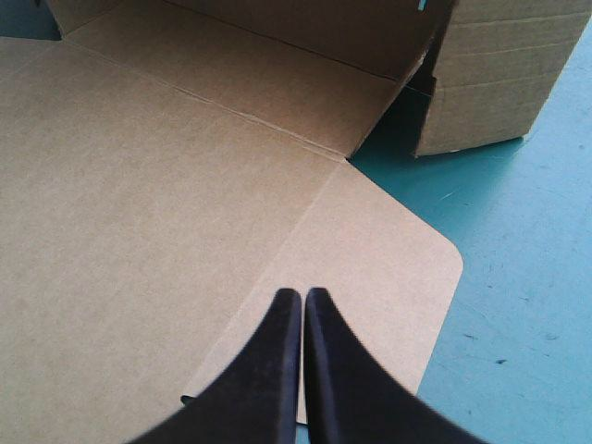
Input: Which is the closer of the two, point (x=104, y=123) or point (x=154, y=208)? Reply in plain English.
Output: Of point (x=104, y=123) and point (x=154, y=208), the shallower in depth is point (x=154, y=208).
Input: Tell me how far into the scene point (x=238, y=236) sits, measured from the camera. Reply in plain English.
Output: Measured from the camera, point (x=238, y=236) is 282 mm away.
Input: depth of point (x=367, y=174)
Reply in plain English.
Output: From where the picture was taken, point (x=367, y=174) is about 316 mm away.
Input: Is point (x=563, y=195) or point (x=247, y=357) the nearer one? Reply in plain English.
Output: In this photo, of point (x=563, y=195) and point (x=247, y=357), the one closer to the camera is point (x=247, y=357).
Input: Point (x=563, y=195) and point (x=247, y=357): distance? Reply in plain English.
Output: The direct distance between point (x=563, y=195) and point (x=247, y=357) works out to 293 mm.
Input: Q: distance between point (x=104, y=123) and point (x=362, y=141)? Reply in plain English.
Output: The 3D distance between point (x=104, y=123) and point (x=362, y=141) comes to 191 mm.
